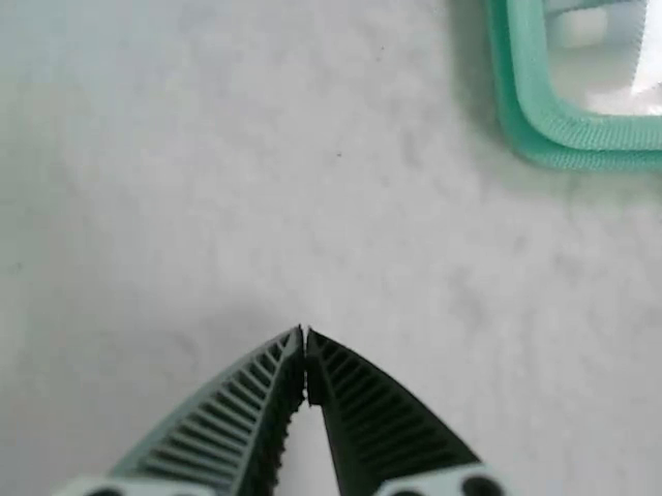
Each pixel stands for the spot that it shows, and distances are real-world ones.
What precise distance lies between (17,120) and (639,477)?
284 mm

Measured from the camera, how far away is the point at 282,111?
0.189m

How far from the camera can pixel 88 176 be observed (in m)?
0.193

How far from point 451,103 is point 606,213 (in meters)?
0.076

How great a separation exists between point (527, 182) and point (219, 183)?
0.122 m

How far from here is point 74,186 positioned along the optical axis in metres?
0.193

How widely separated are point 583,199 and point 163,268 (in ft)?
0.557

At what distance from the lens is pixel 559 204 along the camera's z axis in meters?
0.190

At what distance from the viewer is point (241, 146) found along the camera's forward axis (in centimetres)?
18.9

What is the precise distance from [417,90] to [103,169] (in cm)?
13.3

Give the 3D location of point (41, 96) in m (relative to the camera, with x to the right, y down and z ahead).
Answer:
(-0.120, -0.064, 0.194)

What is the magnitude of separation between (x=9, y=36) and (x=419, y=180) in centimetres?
18.2

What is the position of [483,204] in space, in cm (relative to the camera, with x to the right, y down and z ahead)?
(6.0, -1.9, 18.5)

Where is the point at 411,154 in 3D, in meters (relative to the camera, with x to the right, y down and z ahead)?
(0.032, -0.039, 0.187)

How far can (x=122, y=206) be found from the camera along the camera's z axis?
0.629 feet

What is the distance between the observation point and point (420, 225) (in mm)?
185

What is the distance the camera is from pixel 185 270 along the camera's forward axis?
18.2 centimetres

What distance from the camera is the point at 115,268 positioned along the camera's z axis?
0.188 metres
